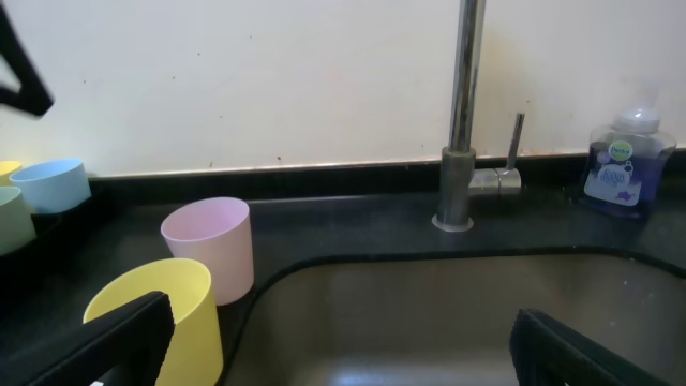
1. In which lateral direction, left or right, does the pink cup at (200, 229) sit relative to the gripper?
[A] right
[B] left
B
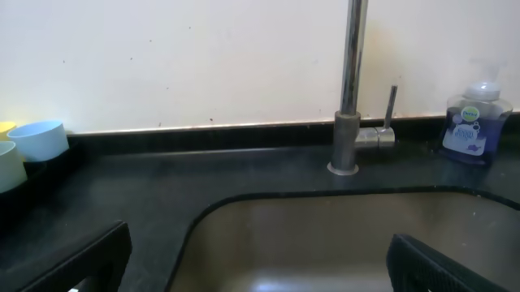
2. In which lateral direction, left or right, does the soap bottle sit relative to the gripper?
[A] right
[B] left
A
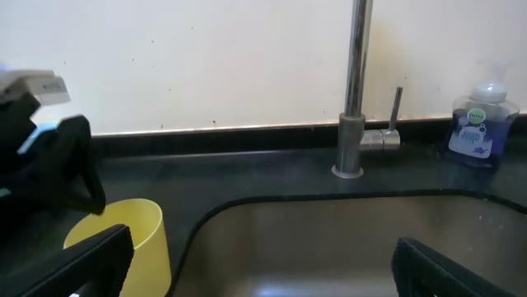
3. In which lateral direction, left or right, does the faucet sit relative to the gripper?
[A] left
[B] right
B
